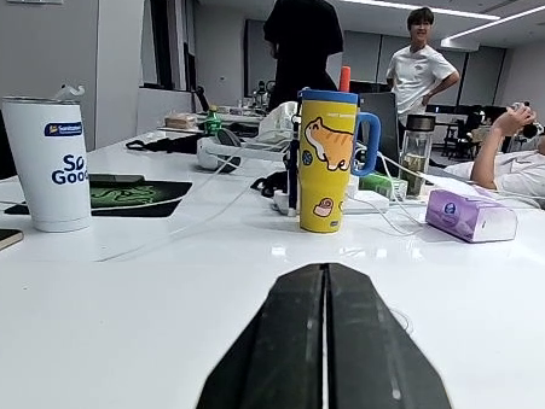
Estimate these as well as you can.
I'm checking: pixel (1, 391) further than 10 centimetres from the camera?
Yes
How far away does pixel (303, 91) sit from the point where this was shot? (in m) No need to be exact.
0.56 metres.
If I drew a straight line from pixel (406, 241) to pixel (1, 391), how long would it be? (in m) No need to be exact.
roughly 0.49 metres
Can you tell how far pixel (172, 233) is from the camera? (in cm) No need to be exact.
Its depth is about 55 centimetres.
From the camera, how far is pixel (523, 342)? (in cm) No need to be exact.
The camera is 29 centimetres from pixel (523, 342).
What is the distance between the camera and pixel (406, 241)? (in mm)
Estimated at 550 millimetres.
